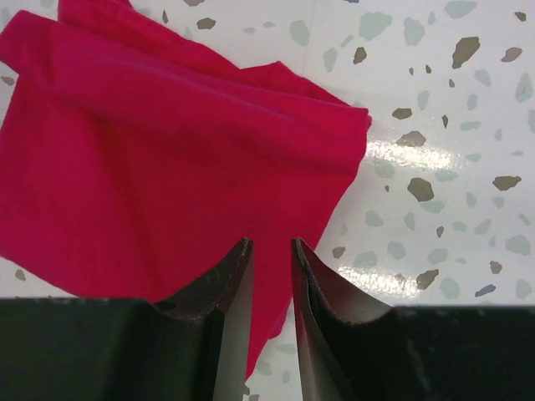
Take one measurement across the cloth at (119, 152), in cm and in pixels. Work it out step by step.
Actual size: about 22.9 cm
Edges: (11, 103), (317, 242)
Size in pixels = sqrt((317 - 11)^2 + (242 - 103)^2) = 336 px
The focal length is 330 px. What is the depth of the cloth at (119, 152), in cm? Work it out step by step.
Distance from the camera = focal length * actual size / size in pixels = 330 * 22.9 / 336 = 22.5 cm
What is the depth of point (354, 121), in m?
0.192
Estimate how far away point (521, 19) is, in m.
0.227
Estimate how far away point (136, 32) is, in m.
0.231
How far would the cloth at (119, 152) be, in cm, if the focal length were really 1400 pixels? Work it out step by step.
Distance from the camera = focal length * actual size / size in pixels = 1400 * 22.9 / 336 = 95.4 cm
